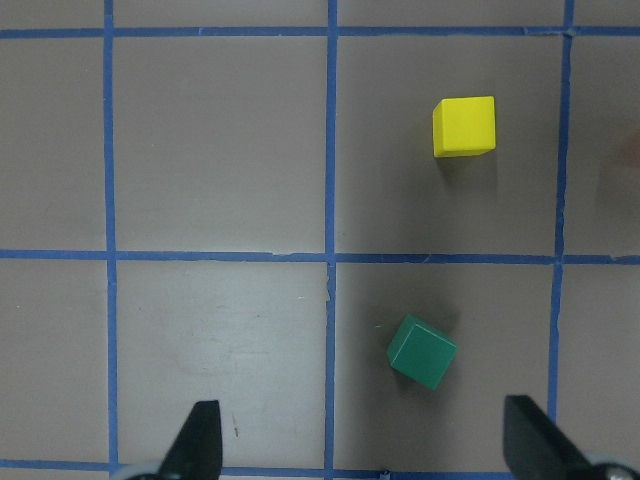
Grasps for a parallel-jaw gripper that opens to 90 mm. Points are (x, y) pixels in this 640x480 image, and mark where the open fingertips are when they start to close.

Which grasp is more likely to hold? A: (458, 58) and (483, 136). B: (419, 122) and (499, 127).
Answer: B

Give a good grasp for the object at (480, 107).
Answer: [[444, 92], [475, 168]]

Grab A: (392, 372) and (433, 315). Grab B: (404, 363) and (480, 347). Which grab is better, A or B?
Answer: A

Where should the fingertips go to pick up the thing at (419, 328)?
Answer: [[381, 354], [457, 341]]

